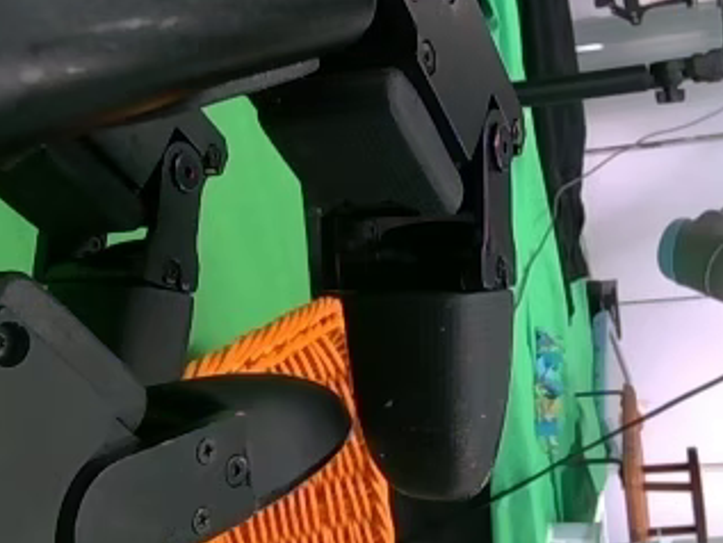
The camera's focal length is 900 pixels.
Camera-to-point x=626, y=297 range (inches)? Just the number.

79.0

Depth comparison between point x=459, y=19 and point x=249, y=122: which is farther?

point x=249, y=122

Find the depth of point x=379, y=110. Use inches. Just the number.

4.3

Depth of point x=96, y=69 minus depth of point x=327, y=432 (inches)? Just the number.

-2.3

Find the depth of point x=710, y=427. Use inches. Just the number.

76.6

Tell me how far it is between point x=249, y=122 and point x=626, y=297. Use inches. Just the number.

64.7

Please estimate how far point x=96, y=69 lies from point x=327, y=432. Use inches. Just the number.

2.8

